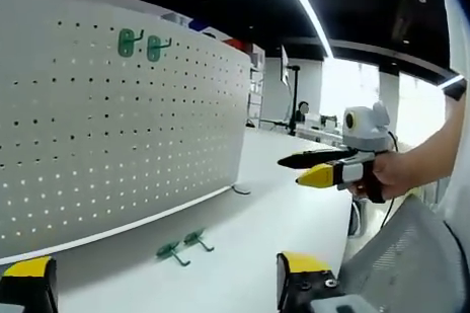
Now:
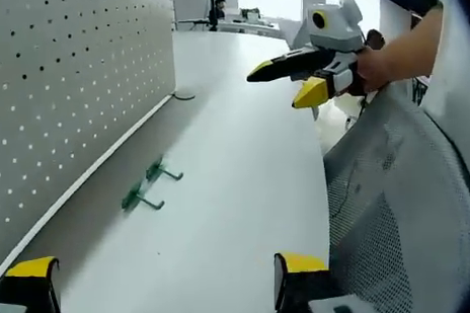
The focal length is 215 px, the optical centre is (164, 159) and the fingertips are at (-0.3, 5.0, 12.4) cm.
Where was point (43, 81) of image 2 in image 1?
[133, 141]
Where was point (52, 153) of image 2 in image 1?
[120, 195]
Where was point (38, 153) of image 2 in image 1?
[111, 190]
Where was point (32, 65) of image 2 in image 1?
[130, 127]
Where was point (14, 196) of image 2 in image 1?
[79, 209]
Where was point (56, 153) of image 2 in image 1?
[123, 196]
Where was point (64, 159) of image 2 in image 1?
[127, 203]
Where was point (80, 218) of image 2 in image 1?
[120, 250]
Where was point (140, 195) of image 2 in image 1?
[174, 251]
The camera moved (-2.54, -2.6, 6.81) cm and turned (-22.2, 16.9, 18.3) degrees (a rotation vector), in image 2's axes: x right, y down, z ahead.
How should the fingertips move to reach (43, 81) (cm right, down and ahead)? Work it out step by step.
Same point in image 1: (133, 141)
Lens distortion: too large to triangulate
Depth by eye ≈ 20.7 cm
Right of the camera ≈ -14.0 cm
Down from the camera ≈ -9.0 cm
From the fingertips = (right, down, depth) - fingertips = (-14.0, -9.0, 20.7) - (-0.3, 5.0, 12.4) = (-13.7, -14.0, 8.3) cm
Between the fingers? no
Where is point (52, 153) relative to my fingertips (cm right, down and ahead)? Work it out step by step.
Same point in image 1: (120, 195)
Lens distortion: too large to triangulate
Depth by eye ≈ 24.8 cm
Right of the camera ≈ -14.4 cm
Down from the camera ≈ -0.8 cm
From the fingertips = (right, down, depth) - fingertips = (-14.4, -0.8, 24.8) - (-0.3, 5.0, 12.4) = (-14.1, -5.8, 12.4) cm
Between the fingers? no
